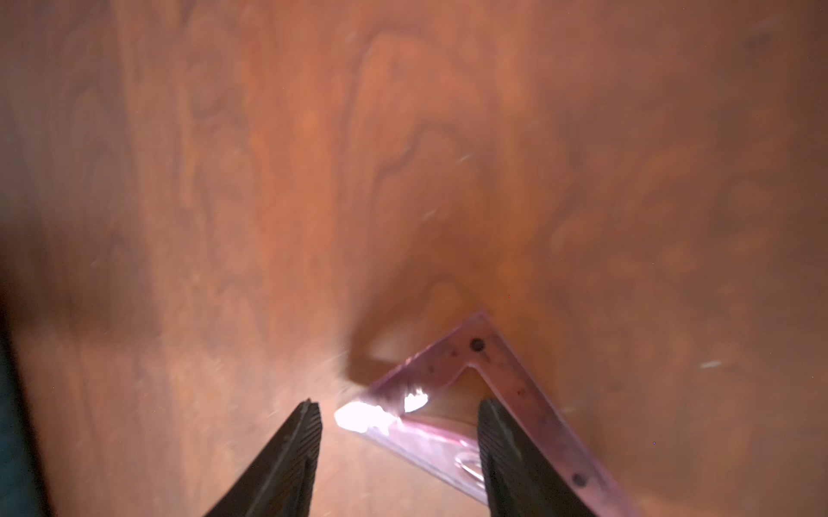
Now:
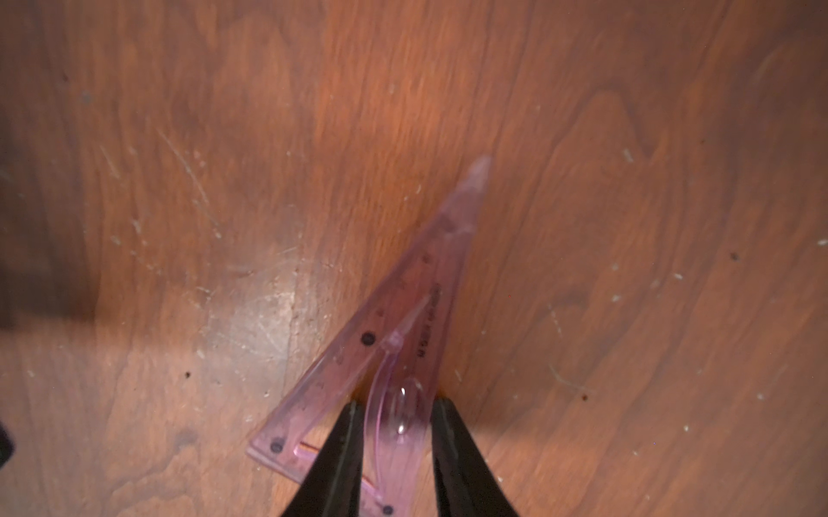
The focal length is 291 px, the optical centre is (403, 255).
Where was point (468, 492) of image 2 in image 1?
on the gripper
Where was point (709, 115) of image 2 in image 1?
[535, 278]
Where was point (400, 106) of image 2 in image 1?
[315, 319]
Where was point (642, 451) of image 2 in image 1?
out of view
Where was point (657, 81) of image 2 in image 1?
[480, 265]
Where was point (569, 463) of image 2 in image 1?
out of view
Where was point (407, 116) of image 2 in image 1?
[321, 325]
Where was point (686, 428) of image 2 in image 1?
out of view
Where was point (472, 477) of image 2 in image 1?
on the gripper
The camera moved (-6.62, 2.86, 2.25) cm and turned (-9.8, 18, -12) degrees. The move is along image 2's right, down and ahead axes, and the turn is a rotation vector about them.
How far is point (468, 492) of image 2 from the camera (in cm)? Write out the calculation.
Same point in image 1: it moves with the camera, so can't triangulate
Depth: about 6.0 cm
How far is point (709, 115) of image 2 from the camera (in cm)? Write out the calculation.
Same point in image 1: (535, 278)
Lens distortion: small, but non-square pixels can throw off triangulation
Depth: about 7.2 cm
